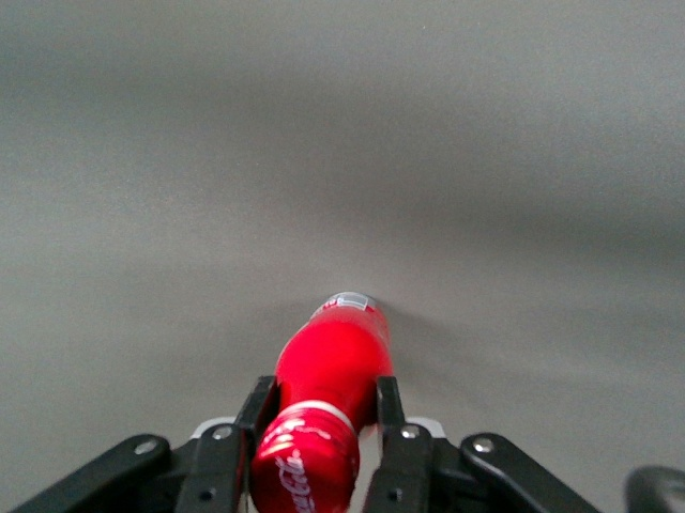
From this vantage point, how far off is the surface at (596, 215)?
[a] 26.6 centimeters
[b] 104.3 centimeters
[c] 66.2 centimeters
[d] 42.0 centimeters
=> a
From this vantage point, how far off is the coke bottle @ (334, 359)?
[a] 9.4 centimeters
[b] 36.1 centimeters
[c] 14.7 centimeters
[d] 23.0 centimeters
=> c
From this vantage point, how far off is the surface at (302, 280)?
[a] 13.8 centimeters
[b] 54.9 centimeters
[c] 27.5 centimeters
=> c
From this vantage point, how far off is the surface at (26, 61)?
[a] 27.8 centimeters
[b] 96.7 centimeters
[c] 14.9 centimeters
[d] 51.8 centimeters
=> a
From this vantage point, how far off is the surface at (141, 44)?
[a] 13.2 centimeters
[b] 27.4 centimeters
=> b
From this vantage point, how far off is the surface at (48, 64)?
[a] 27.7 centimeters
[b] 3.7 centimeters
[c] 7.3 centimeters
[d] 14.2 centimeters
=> a
